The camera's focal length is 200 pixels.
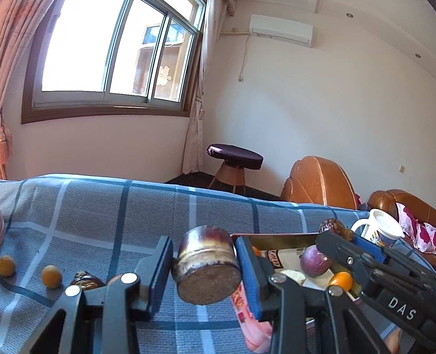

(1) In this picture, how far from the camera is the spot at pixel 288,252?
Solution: 0.29m.
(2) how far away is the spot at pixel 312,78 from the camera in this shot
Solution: 2.00m.
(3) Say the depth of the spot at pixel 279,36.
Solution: 1.90m.
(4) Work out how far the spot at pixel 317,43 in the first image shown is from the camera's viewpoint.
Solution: 1.83m.
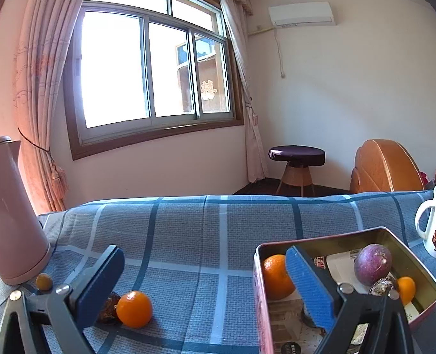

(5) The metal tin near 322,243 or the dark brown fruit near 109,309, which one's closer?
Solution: The dark brown fruit.
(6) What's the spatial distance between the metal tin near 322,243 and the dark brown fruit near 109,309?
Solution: 0.25m.
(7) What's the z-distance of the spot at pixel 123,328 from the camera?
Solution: 0.13m.
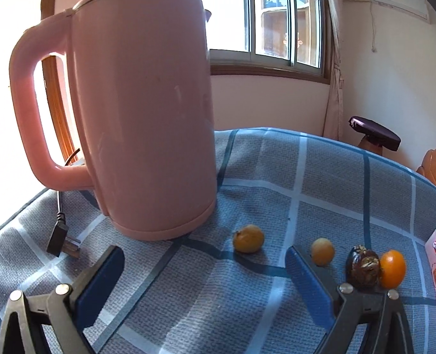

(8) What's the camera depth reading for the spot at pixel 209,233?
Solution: 0.19m.
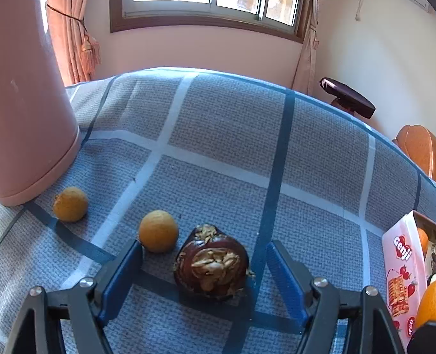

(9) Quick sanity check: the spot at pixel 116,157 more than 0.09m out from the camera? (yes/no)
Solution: Yes.
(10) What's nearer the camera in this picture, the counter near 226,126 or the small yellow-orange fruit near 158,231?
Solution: The small yellow-orange fruit.
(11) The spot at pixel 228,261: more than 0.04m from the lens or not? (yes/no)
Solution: Yes.
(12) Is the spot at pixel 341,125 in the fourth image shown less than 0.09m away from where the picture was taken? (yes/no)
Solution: No.
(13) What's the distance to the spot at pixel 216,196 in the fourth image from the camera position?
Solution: 0.15m.
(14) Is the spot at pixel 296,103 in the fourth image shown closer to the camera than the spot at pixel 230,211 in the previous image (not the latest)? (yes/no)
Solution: Yes.
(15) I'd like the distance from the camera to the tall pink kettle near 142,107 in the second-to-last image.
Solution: 0.12m.
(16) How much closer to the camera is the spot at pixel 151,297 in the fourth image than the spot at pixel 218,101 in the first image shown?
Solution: 2.31m.
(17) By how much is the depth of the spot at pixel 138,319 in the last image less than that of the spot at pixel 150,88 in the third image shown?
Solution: 0.04m.
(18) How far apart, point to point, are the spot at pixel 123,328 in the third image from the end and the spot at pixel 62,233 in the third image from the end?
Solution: 0.24m.
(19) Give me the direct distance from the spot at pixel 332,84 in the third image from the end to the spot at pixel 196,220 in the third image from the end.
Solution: 2.35m.
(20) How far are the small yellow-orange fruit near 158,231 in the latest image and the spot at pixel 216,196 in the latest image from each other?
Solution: 0.06m.
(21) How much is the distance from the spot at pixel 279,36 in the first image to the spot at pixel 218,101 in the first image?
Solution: 1.22m.
